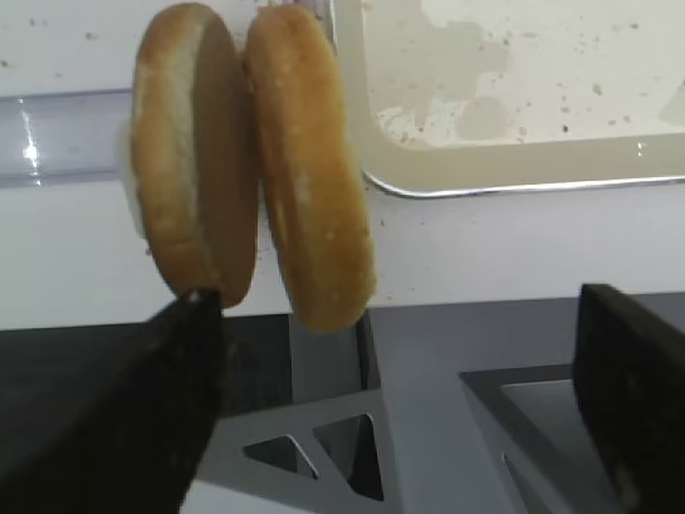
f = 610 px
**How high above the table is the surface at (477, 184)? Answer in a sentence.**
The surface at (477, 184) is 2.4 cm above the table.

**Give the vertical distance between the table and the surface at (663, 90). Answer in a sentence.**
Relative to the table, the height of the surface at (663, 90) is 0.0 cm.

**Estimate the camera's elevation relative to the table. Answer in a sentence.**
The camera is 22.7 cm above the table.

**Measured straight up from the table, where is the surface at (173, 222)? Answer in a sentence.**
Relative to the table, the height of the surface at (173, 222) is 9.4 cm.

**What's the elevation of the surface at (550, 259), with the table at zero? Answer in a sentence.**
Relative to the table, the height of the surface at (550, 259) is 0.0 cm.

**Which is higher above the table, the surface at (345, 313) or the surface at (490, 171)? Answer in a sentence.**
The one that's higher is the surface at (345, 313).

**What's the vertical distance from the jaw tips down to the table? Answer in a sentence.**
The tool tip's height over the table is 12.4 cm.

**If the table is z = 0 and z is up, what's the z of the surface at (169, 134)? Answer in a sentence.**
Measured up from the table, the surface at (169, 134) is at 8.8 cm.

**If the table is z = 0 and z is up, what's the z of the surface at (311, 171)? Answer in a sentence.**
Measured up from the table, the surface at (311, 171) is at 9.3 cm.

